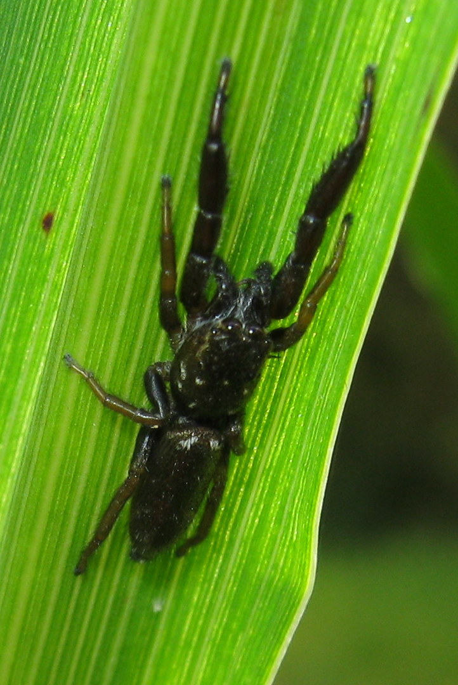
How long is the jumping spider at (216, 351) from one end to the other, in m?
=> 0.012 m.
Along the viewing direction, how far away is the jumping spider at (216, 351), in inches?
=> 0.9 in.
